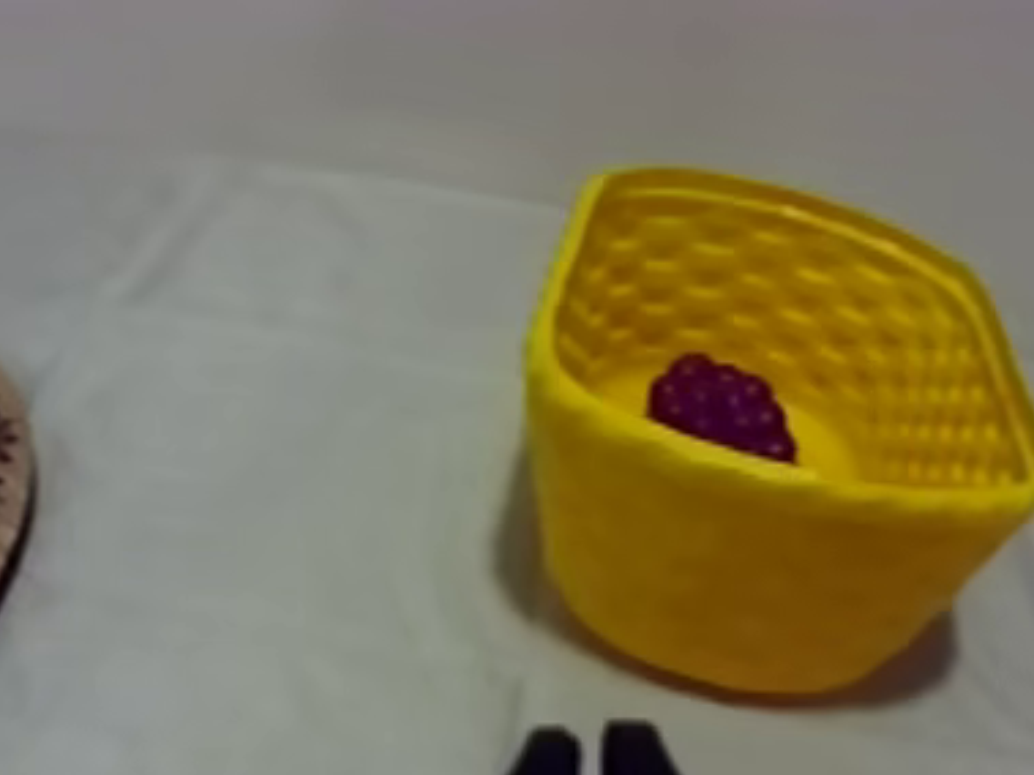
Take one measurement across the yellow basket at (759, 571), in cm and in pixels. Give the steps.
Actual size ≈ 15.9 cm
Opposite edges: (526, 362), (1018, 526)
Apparent size = sqrt((1018 - 526)^2 + (526 - 362)^2) = 519 px
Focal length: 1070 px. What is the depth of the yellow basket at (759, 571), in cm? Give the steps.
Depth = focal length * actual size / apparent size = 1070 * 15.9 / 519 = 32.8 cm
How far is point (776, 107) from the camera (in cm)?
60.0
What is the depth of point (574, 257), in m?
0.352
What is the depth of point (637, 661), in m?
0.371
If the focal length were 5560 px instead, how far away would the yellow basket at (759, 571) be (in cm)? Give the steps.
Depth = focal length * actual size / apparent size = 5560 * 15.9 / 519 = 170.3 cm
